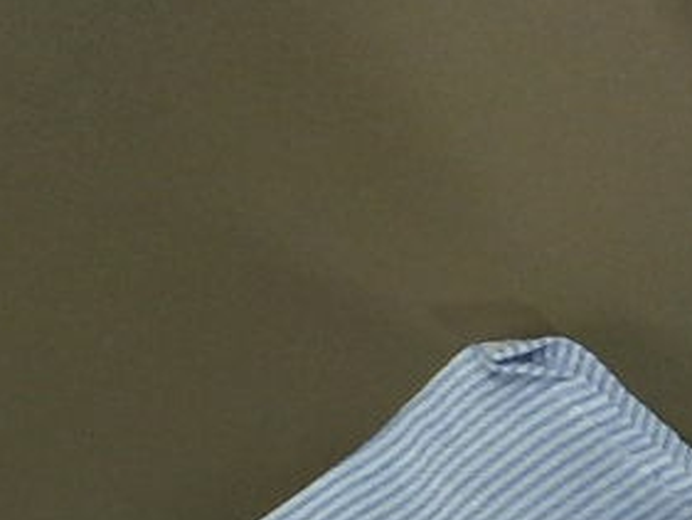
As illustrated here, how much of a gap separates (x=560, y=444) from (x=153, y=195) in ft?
0.280

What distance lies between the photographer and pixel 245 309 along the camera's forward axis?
20.8cm

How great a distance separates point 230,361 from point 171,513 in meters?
0.034

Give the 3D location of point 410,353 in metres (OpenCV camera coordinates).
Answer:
(0.012, 0.017, 0.209)

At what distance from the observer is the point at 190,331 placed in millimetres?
209

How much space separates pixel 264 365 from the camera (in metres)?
0.210

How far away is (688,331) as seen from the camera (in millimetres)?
206

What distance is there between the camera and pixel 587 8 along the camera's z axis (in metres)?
0.193

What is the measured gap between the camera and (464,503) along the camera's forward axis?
207 millimetres

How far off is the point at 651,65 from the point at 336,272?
0.212 feet

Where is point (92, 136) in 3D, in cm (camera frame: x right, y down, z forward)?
(-4.4, -2.2, 20.1)

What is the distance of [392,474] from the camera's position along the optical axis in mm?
208

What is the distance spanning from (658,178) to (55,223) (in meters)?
0.107

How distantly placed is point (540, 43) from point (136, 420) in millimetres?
100

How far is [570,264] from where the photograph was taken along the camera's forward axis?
8.03 inches

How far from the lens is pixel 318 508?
21.0cm

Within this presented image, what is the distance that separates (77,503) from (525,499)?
8.6cm

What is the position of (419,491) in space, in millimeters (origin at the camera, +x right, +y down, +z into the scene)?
(14, 43, 208)
